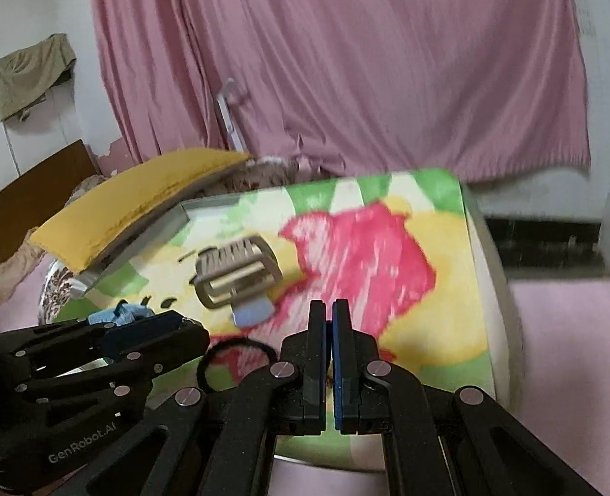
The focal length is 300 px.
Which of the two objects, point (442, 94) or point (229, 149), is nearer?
point (442, 94)

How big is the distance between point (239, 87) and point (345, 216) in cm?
124.4

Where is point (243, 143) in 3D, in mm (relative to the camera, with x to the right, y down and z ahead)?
(-300, -493, 1360)

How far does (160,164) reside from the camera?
76.7 cm

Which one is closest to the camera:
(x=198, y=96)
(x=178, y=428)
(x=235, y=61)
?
(x=178, y=428)

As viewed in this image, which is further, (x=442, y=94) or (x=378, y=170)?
(x=378, y=170)

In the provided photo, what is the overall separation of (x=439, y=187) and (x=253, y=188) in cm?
70.6

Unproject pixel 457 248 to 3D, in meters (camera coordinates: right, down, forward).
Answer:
(0.123, 0.001, 0.223)

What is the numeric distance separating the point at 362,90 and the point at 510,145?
24.61 inches

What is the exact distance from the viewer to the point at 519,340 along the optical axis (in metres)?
0.11

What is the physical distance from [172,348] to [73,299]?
7.49 inches

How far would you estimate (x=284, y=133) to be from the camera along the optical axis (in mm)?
1320

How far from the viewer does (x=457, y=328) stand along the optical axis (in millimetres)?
167

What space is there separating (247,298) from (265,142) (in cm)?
126.4

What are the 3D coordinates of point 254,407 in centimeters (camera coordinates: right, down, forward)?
(-1.3, 3.8, 6.5)

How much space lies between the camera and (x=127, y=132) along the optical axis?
165.7 centimetres

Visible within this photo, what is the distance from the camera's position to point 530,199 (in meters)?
1.03

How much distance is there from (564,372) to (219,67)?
1.54 m

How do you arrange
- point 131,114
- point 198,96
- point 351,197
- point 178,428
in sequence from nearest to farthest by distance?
1. point 178,428
2. point 351,197
3. point 198,96
4. point 131,114

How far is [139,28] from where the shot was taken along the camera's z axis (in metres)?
1.15

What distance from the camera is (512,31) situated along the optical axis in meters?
0.65

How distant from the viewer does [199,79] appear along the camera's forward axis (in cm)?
120.2
